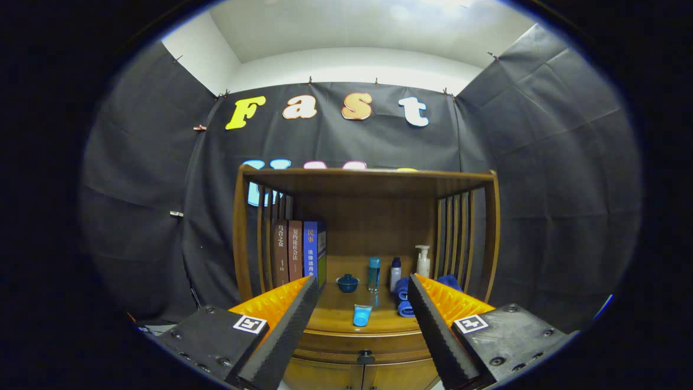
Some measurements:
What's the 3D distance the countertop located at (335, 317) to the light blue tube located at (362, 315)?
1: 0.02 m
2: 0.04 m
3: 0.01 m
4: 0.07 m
4

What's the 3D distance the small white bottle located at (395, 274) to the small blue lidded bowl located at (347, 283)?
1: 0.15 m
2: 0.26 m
1

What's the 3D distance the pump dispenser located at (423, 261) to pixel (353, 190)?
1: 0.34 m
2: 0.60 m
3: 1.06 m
1

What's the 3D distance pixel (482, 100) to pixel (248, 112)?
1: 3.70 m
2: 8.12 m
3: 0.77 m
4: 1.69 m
4

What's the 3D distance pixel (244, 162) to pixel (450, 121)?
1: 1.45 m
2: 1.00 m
1

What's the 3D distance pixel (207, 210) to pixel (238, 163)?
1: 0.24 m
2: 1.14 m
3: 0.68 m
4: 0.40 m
4

